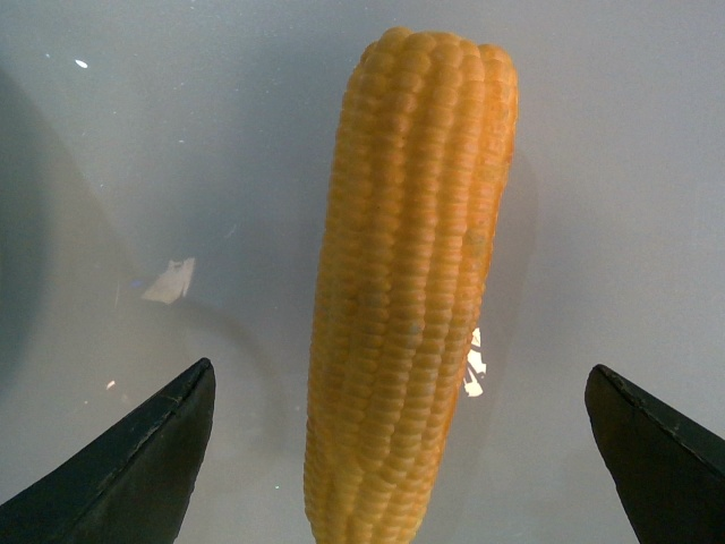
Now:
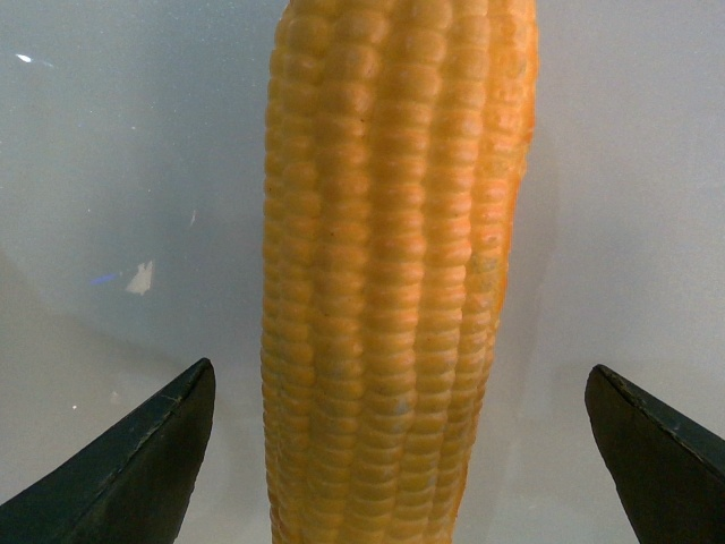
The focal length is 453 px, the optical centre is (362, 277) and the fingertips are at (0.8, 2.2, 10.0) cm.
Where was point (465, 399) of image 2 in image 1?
[457, 334]
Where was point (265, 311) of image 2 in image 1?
[323, 265]
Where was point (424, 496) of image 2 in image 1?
[424, 403]
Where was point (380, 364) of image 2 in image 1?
[401, 297]
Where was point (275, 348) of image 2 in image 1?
[328, 290]
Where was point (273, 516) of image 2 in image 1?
[311, 424]
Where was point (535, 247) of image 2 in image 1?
[520, 249]
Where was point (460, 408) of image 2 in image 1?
[454, 340]
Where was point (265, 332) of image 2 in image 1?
[322, 279]
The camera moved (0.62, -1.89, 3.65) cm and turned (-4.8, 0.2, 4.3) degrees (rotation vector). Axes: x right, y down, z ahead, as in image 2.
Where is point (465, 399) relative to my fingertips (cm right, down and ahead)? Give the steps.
Match in image 1: (457, 334)
Lens distortion: small
With the camera's turn undone = (457, 334) rotated by (4.8, -0.2, -4.3) degrees = (457, 289)
Disparity in y = 289 - 399 = -110 px
Pixels from centre = 289 - 277 = 12 px
Depth = (focal length * move down - pixels from centre * move ahead) / disparity = (453 * (-1.89) - 12 * 3.65) / (-110) = (-856.17 - 43.8) / (-110) = -899.97 / (-110) = 8.2 cm
Right of the camera = (x - centre x) * depth / focal length = (465 - 362) * 8.2 / 453 = 1.9 cm
Down from the camera = (y - centre y) * depth / focal length = (399 - 277) * 8.2 / 453 = 2.2 cm
Offset = (right, down, depth) - fingertips = (1.9, 2.2, 8.2) - (0.8, 2.2, 10.0) = (1.1, 0.0, -1.8) cm
Would closing now pinch that exact spot? yes
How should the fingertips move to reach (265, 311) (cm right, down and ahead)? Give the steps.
Match in image 1: (323, 265)
Lens distortion: small
With the camera's turn undone = (323, 265) rotated by (4.8, -0.2, -4.3) degrees = (319, 230)
Disparity in y = 230 - 311 = -81 px
Pixels from centre = 230 - 277 = -47 px
Depth = (focal length * move down - pixels from centre * move ahead) / disparity = (453 * (-1.89) - (-47) * 3.65) / (-81) = (-856.17 - (-171.55)) / (-81) = -684.62 / (-81) = 8.5 cm
Right of the camera = (x - centre x) * depth / focal length = (265 - 362) * 8.5 / 453 = -1.8 cm
Down from the camera = (y - centre y) * depth / focal length = (311 - 277) * 8.5 / 453 = 0.6 cm
Offset = (right, down, depth) - fingertips = (-1.8, 0.6, 8.5) - (0.8, 2.2, 10.0) = (-2.6, -1.6, -1.5) cm
Would closing now pinch that exact spot? no
